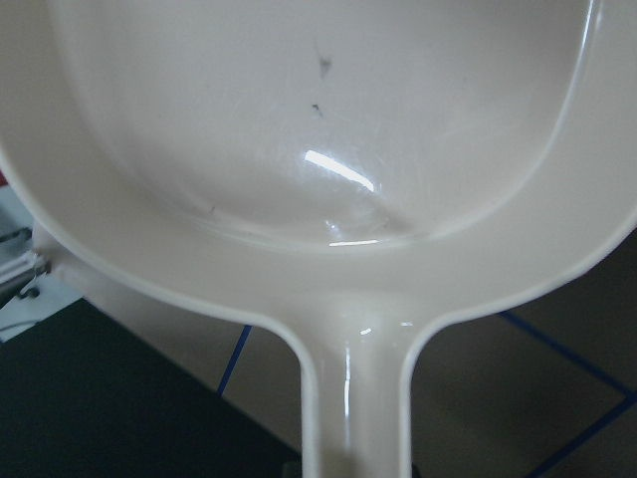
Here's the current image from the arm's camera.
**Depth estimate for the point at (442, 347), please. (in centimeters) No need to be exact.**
54 centimeters

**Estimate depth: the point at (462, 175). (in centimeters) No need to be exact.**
18 centimeters

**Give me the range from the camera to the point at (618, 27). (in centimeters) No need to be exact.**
16 centimeters

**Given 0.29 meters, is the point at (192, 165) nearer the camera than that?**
Yep

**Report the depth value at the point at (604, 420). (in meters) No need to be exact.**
0.48 meters

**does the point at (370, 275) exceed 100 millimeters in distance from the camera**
Yep

